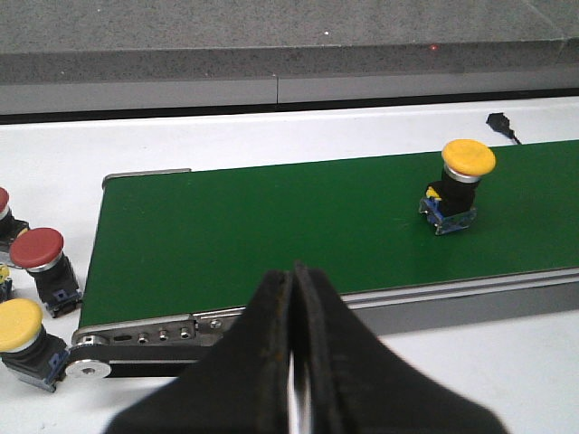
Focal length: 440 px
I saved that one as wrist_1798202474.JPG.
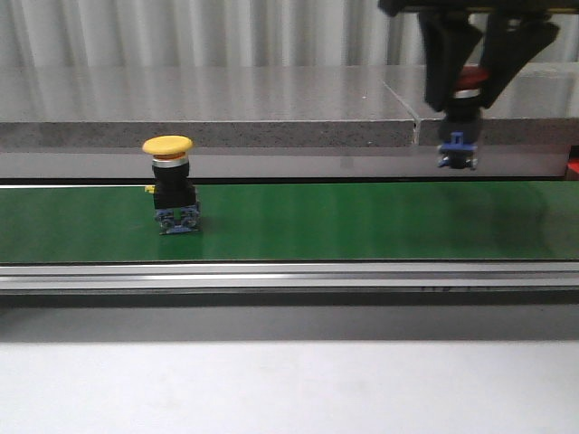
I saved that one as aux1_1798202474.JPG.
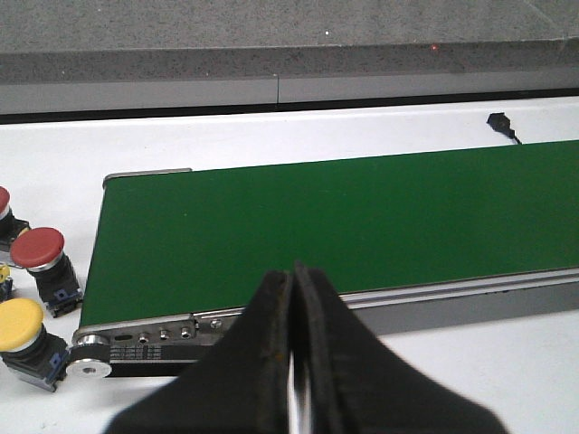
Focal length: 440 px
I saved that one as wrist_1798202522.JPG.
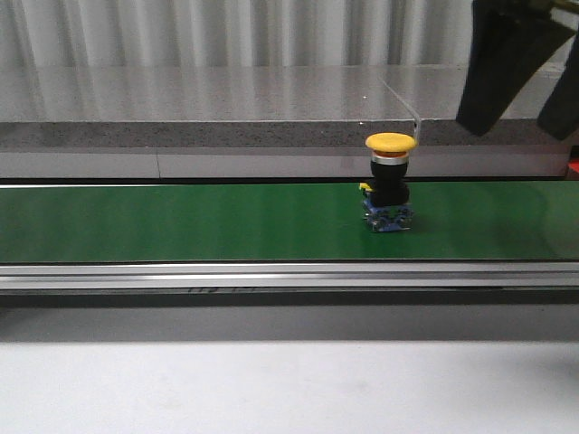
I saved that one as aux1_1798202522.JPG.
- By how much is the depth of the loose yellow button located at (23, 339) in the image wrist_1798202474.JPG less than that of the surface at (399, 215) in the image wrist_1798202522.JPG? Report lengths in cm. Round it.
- 9 centimeters.
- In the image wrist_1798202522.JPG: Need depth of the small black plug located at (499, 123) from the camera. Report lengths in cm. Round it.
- 59 centimeters.
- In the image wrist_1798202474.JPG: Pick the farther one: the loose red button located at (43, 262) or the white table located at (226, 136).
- The white table.
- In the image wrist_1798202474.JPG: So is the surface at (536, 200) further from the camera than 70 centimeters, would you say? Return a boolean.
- False
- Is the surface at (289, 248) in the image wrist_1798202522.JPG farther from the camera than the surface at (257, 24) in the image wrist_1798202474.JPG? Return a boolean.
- False
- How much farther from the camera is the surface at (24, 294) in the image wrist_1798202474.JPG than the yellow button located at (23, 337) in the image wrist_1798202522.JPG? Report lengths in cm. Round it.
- 10 centimeters.
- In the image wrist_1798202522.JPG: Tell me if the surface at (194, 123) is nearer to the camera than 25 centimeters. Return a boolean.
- False
